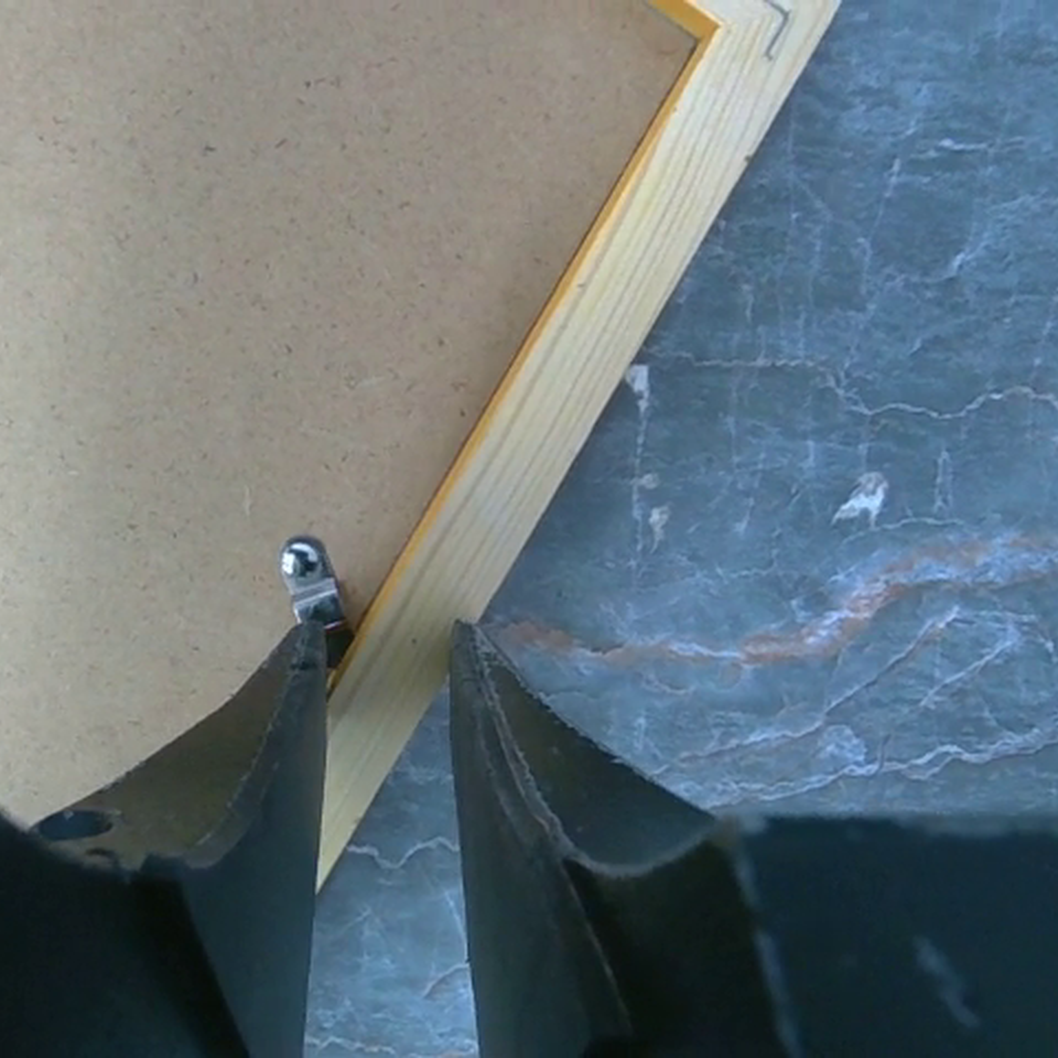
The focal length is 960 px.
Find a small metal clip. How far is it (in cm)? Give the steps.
Position in the image: (307, 567)
Endpoints: (295, 536), (338, 664)
Size in the image = sqrt((338 - 295)**2 + (664 - 536)**2) = 135 px
True size ~ 2.3 cm
Distance from the camera = focal length * true size / size in the image = 960 * 2.3 / 135 = 16.4 cm
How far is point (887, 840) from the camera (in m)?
0.033
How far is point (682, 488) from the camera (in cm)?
16.8
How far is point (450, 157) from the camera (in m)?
0.152
